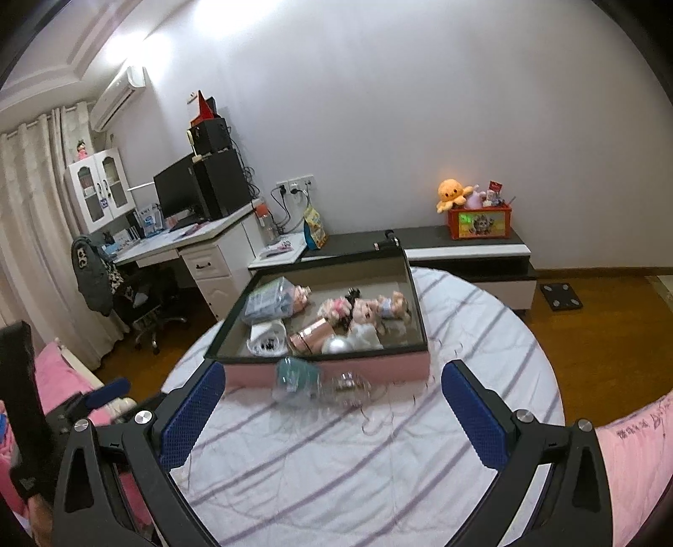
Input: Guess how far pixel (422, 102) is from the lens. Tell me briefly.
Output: Estimated at 100.9 cm.
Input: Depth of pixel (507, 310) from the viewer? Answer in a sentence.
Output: Pixel (507, 310) sits about 31.6 cm away.
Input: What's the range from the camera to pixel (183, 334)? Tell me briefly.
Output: 175.4 cm from the camera.
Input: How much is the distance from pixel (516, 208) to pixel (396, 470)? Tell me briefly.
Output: Close to 152.0 cm.
